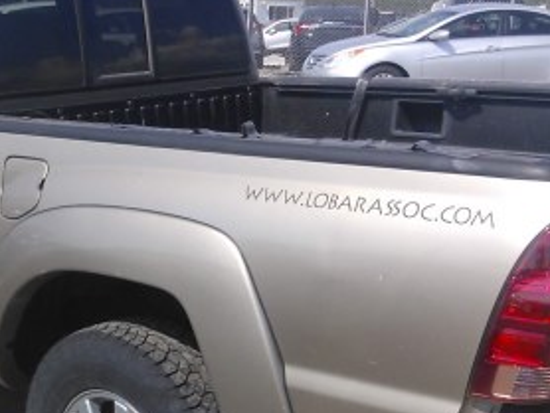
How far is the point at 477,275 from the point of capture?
2.51 metres

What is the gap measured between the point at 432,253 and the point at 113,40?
7.80 ft

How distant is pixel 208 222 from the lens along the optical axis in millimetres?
2905

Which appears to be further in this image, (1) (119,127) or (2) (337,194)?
(1) (119,127)

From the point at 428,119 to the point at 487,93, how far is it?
1.02ft

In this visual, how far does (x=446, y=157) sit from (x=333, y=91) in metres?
2.44

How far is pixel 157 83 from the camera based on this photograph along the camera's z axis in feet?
15.5

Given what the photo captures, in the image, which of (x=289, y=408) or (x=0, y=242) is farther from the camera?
(x=0, y=242)

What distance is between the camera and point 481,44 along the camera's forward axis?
15.3m

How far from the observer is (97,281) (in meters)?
3.35

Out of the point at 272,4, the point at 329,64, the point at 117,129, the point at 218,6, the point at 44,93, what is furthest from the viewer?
the point at 272,4

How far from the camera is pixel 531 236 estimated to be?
248 centimetres

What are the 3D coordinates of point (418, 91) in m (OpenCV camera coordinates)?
(0.60, -0.48, 4.82)

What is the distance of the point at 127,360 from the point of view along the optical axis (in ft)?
10.1

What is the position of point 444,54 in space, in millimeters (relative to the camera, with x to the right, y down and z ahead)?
(2211, -2000, 15097)

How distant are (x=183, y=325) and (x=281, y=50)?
1932cm

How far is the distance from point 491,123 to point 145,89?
1438 mm

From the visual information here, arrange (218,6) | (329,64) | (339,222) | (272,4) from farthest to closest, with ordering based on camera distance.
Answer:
(272,4), (329,64), (218,6), (339,222)

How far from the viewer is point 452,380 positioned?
257 centimetres

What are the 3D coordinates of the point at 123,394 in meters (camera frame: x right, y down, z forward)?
(-0.44, 0.55, 3.12)

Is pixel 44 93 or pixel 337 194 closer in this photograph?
pixel 337 194

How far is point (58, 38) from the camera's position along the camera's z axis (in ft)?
14.2

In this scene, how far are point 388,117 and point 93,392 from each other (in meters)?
2.23
